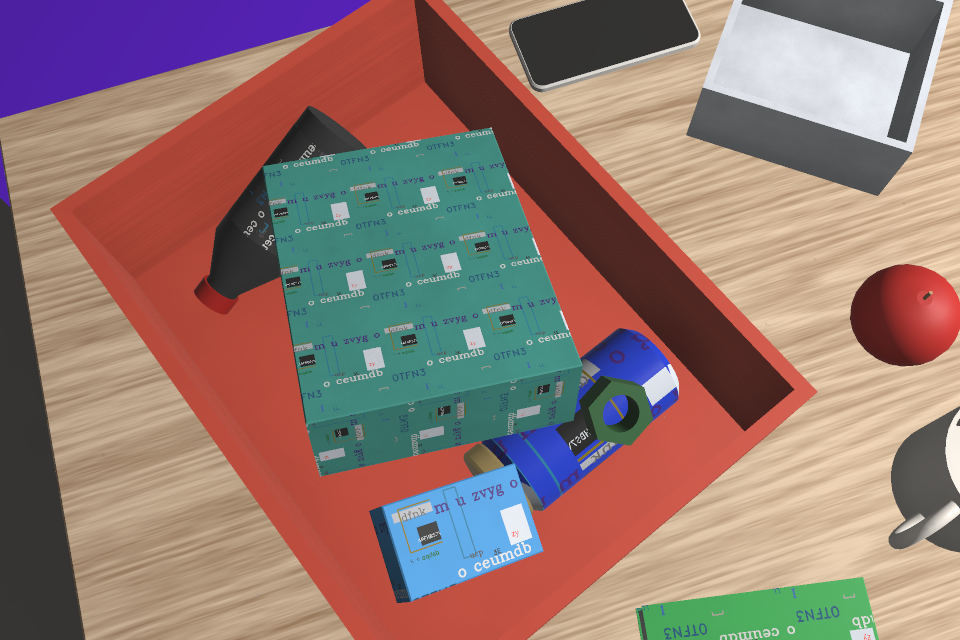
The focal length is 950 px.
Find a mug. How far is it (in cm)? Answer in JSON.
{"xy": [929, 485], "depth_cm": 61.1}
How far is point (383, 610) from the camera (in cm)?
64.3
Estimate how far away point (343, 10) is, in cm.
162.5
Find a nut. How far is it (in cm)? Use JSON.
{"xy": [631, 418], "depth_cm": 61.3}
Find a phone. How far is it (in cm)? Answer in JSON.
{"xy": [599, 38], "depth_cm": 79.1}
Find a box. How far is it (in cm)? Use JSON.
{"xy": [455, 533], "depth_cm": 56.1}
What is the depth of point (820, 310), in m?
0.713
